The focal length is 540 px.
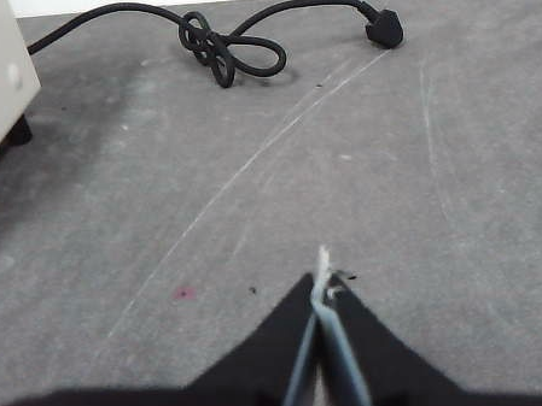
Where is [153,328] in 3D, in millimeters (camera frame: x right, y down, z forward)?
(-57, 62, 279)

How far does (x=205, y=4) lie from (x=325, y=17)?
174mm

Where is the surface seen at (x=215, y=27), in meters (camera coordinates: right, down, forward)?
(-0.064, -0.205, 0.635)

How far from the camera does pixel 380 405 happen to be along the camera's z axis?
2.74 inches

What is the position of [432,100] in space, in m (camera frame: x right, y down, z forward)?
(0.134, -0.085, 0.439)

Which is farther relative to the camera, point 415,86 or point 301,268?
point 415,86

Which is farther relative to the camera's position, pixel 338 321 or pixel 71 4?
pixel 71 4

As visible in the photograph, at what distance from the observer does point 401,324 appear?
26.1cm

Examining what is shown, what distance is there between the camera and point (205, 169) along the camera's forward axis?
39.1cm

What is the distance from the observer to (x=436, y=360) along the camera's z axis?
242mm

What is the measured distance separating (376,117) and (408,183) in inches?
3.73

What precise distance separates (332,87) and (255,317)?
26.8 cm

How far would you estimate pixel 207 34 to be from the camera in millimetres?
515

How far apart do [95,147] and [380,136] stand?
21.8 centimetres

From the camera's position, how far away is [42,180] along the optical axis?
1.310ft

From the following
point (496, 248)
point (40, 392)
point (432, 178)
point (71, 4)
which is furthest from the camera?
point (71, 4)

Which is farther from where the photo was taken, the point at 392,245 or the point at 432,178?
the point at 432,178

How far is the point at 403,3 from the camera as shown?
0.644 metres

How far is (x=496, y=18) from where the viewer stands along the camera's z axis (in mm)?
573

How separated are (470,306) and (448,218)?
0.069 m

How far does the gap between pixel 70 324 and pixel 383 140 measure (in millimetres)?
239

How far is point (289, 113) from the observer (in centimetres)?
44.8

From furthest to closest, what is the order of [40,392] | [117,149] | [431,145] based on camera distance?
[117,149] → [431,145] → [40,392]
